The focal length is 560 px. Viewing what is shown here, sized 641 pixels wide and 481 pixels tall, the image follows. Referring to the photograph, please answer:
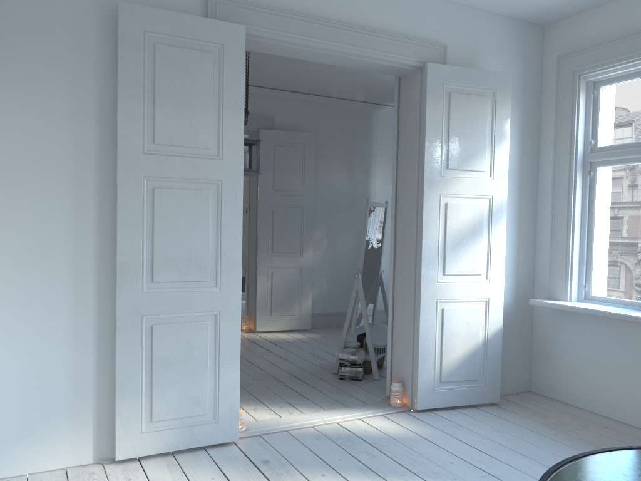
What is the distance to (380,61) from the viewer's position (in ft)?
11.8

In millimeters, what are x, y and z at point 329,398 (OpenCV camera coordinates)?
(66, 1076, 4054)

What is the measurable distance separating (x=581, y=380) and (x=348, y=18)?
2.94m

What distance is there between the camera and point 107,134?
9.29 feet

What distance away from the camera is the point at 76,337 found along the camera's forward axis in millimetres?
2806

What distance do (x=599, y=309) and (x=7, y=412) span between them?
11.4 ft

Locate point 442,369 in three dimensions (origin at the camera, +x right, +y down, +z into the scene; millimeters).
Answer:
(840, 818, 3812)

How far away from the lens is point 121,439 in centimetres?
286

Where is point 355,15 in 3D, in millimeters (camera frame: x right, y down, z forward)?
(221, -1465, 3467)

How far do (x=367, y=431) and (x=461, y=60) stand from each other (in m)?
2.58

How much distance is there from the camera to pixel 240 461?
2.94m

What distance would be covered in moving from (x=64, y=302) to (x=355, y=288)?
7.96ft

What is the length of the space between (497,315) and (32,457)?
9.80ft

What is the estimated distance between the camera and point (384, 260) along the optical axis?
23.9ft

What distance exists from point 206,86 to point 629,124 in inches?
109

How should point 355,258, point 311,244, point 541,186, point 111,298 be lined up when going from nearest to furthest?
1. point 111,298
2. point 541,186
3. point 311,244
4. point 355,258

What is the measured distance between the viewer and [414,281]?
3.80 metres

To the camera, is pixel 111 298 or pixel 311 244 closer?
pixel 111 298

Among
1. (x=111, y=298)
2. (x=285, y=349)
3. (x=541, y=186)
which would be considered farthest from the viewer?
(x=285, y=349)

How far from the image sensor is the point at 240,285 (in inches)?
123

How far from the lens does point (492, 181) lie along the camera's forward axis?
12.7 feet

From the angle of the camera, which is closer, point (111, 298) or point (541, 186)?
point (111, 298)

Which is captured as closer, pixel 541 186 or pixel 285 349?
pixel 541 186
